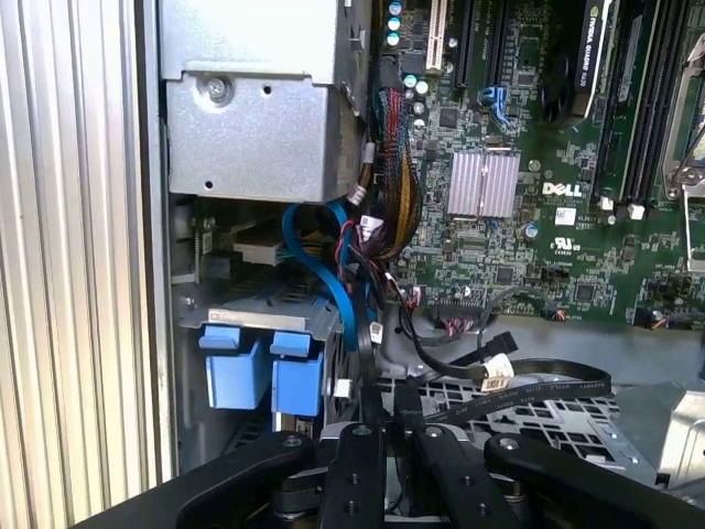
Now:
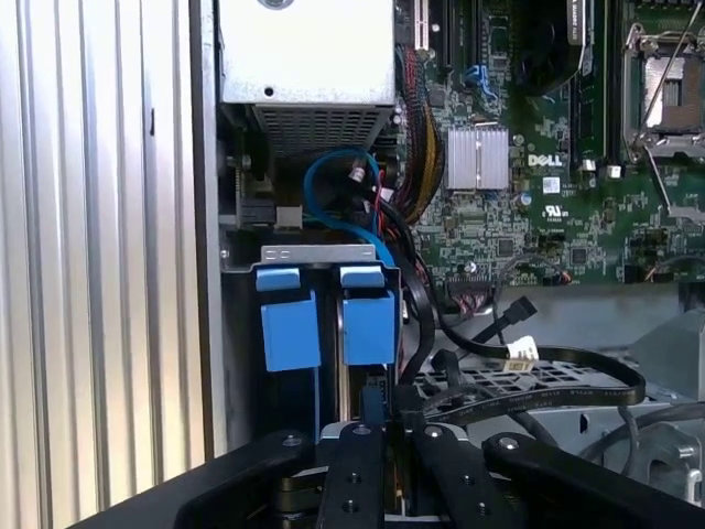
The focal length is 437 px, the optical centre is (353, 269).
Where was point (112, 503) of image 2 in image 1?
[147, 437]
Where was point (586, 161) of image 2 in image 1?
[604, 199]
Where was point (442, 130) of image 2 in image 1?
[451, 153]
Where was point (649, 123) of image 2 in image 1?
[696, 156]
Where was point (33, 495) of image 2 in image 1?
[91, 421]
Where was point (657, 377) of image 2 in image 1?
[632, 430]
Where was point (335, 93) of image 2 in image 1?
[266, 189]
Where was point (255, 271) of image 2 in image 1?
[203, 327]
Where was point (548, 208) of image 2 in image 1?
[557, 240]
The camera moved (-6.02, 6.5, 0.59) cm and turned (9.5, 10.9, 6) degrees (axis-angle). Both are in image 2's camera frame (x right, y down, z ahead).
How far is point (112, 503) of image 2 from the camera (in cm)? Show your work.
In image 1: (147, 437)
Lens distortion: small
With the camera's turn undone = (147, 437) rotated by (-9.5, -10.9, -6) degrees = (35, 586)
Shift in y = 586 - 503 = 83 px
Pixels from centre = 586 - 269 = 317 px
Depth = (focal length * move down - pixels from centre * move ahead) / shift = (437 * 6.5 - 317 * 0.59) / 83 = (2840.5 - 187.03) / 83 = 2653.47 / 83 = 32.0 cm
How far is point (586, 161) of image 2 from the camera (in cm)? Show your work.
In image 1: (604, 199)
Lens distortion: small
With the camera's turn undone = (604, 199) rotated by (-9.5, -10.9, -6) degrees = (496, 256)
Shift in y = 256 - 161 = 95 px
Pixels from centre = 256 - 269 = -13 px
Depth = (focal length * move down - pixels from centre * move ahead) / shift = (437 * 6.5 - (-13) * 0.59) / 95 = (2840.5 - (-7.67)) / 95 = 2848.17 / 95 = 30.0 cm
